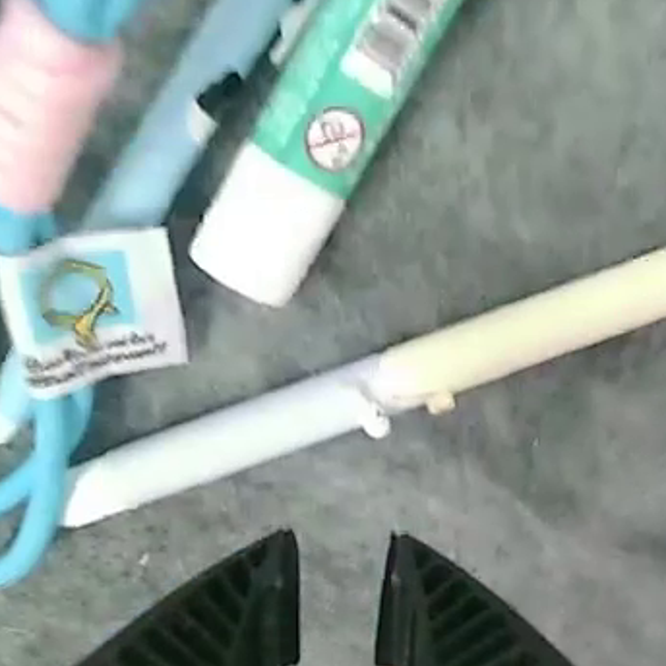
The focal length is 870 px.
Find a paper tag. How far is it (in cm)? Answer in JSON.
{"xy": [84, 306], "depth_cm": 14.9}
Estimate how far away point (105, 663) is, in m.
0.099
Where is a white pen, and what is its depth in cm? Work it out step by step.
Pixel: (415, 376)
Edge pixels: (399, 343), (423, 407)
Span in pixels = √((423 - 399)² + (407 - 343)²) = 68 px
Real span ≈ 1.3 cm
Depth = focal length · real span / span in pixels = 870 · 1.3 / 68 = 16.6 cm
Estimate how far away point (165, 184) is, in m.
0.152
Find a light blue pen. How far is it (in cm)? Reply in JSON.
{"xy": [219, 74], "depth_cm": 14.6}
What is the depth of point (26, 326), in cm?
14.4
